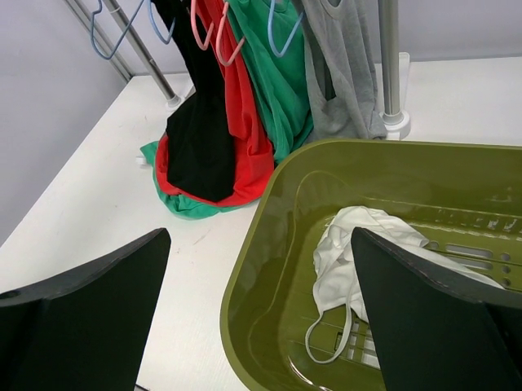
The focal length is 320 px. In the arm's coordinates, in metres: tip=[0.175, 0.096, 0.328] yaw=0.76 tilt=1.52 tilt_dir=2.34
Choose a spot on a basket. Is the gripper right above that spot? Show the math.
Basket: pixel (236, 277)
Spot straight below the gripper: (334, 354)
Gap right in the picture ~ -0.072 m
Gap up in the picture ~ 0.049 m
Picture right, in the arm's axes = (cos(yaw), sin(yaw)) = (cos(0.76), sin(0.76)) = (0.725, 0.689)
Picture up, in the arm's axes = (-sin(yaw), cos(yaw)) = (-0.689, 0.725)
Move = gap right * picture right + gap up * picture up = -0.072 * (0.725, 0.689) + 0.049 * (-0.689, 0.725) = (-0.086, -0.014) m
Target = tip + move = (0.175, 0.096) + (-0.086, -0.014) = (0.089, 0.082) m
Distance to move = sqrt((-0.086)**2 + (-0.014)**2) = 0.087 m
Lined up (within 0.02 m)? 0.087 >= 0.02, so no
